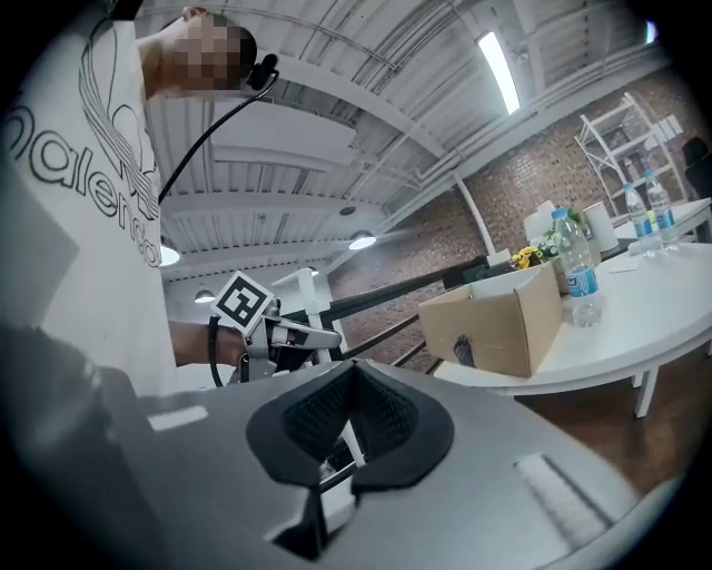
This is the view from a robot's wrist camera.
Determine whether the surface at [318, 136] is positioned at a distance of less than 0.6 metres from the camera.

No.

Does the surface at [264, 157] lie farther from the camera than the surface at [450, 249]?

No.

What's the camera depth reading for the surface at [437, 172]? [metres] A rough figure will do. Reply in plain English.

Relative to the camera, the surface at [437, 172] sits at a depth of 2.4 metres.

